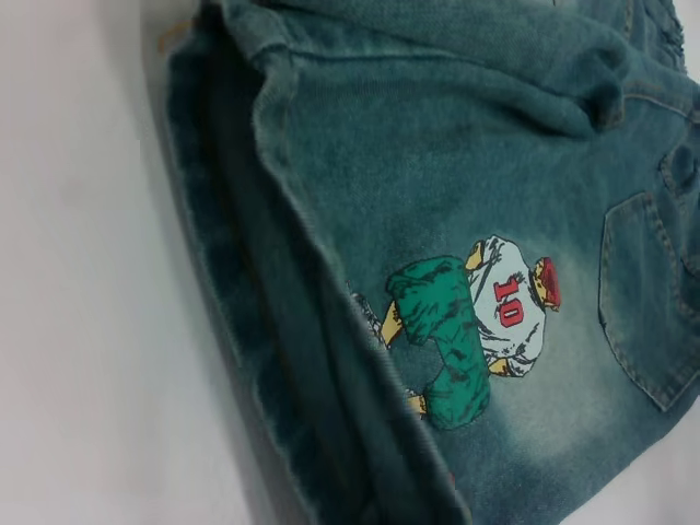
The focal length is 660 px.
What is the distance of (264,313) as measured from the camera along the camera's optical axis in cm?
17.3

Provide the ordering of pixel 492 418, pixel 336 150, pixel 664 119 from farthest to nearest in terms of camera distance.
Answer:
pixel 664 119 → pixel 492 418 → pixel 336 150

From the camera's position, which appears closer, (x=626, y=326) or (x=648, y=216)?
(x=626, y=326)

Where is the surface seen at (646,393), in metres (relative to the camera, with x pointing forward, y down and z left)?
(0.358, 0.068, -0.162)

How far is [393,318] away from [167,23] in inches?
4.20

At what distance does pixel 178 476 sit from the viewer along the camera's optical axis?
15.1 centimetres

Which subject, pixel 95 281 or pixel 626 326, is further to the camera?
pixel 626 326

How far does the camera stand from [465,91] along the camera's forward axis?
0.845 feet

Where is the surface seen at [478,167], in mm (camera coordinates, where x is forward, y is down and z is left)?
(265, -39, -54)

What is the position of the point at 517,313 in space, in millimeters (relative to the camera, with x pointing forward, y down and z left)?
(283, 20, -74)

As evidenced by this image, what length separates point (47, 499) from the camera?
12.9 centimetres

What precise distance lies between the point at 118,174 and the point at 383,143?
0.096m

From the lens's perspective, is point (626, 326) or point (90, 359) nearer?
point (90, 359)

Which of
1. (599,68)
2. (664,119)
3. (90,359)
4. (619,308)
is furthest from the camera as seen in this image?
(664,119)

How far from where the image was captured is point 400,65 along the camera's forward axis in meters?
0.220

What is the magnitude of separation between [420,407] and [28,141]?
13.7 cm

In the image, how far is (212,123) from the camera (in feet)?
0.554

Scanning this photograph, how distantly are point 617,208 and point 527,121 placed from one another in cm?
12.4

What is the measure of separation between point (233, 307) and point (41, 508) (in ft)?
0.200

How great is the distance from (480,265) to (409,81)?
0.257ft

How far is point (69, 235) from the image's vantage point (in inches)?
5.55

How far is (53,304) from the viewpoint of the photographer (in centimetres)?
13.6

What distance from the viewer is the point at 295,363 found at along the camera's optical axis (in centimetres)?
17.2
